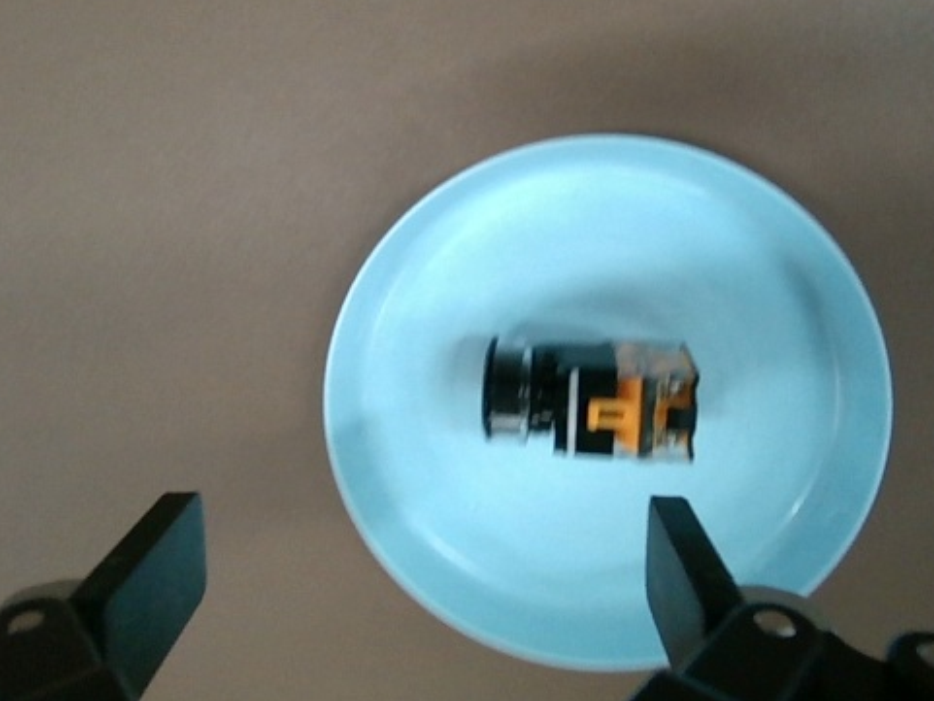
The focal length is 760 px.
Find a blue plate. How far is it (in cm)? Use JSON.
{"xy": [585, 237], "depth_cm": 25.2}
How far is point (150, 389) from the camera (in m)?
0.283
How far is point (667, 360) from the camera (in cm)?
23.9
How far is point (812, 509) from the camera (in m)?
0.254
